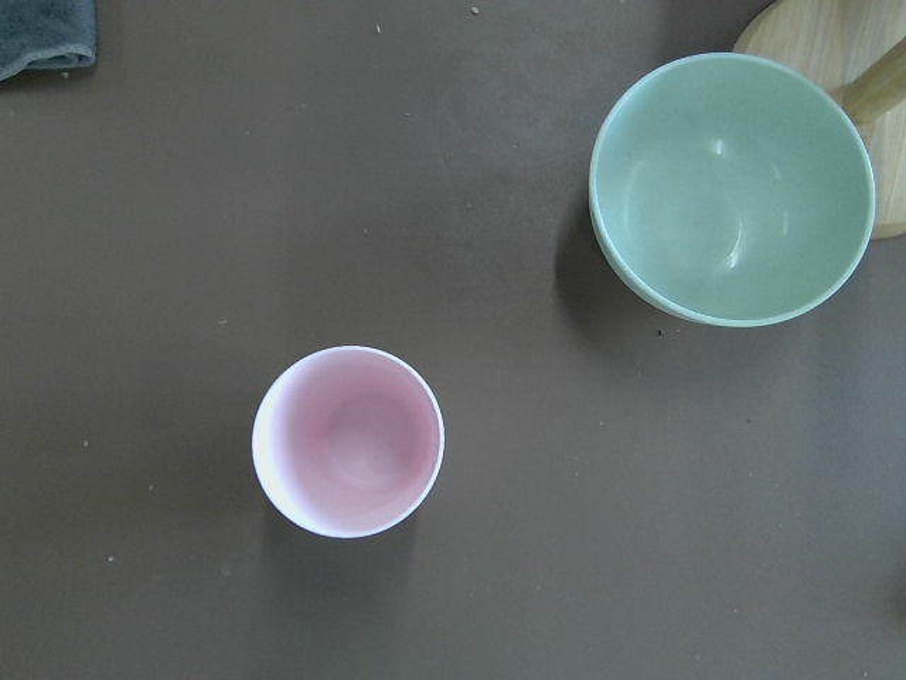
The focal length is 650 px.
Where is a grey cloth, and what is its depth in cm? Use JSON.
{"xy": [46, 34], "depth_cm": 36.2}
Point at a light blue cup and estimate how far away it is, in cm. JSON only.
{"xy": [731, 184], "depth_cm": 35.3}
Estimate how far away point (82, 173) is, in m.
0.36
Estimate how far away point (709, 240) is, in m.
0.35
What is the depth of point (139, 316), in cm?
35.4
